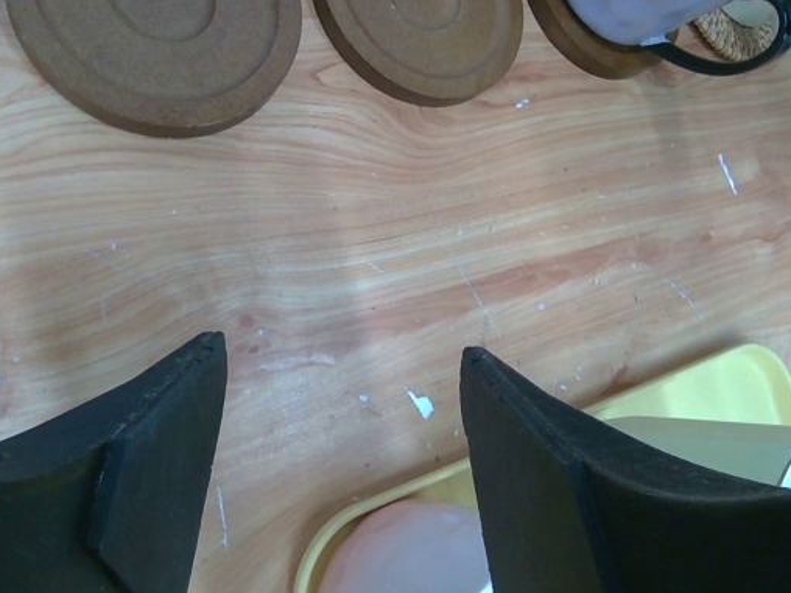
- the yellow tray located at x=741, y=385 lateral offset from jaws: right 224 mm
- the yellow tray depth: 341 mm
